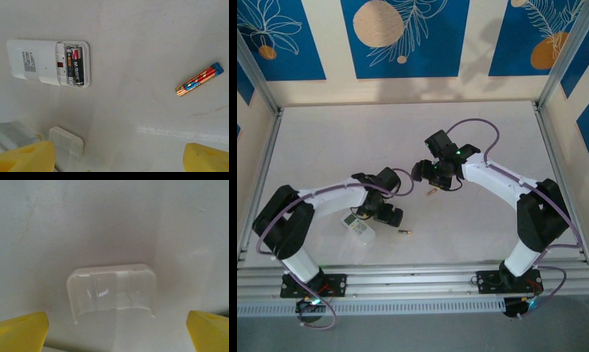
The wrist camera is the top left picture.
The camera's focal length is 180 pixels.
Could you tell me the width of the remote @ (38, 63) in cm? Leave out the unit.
5.3
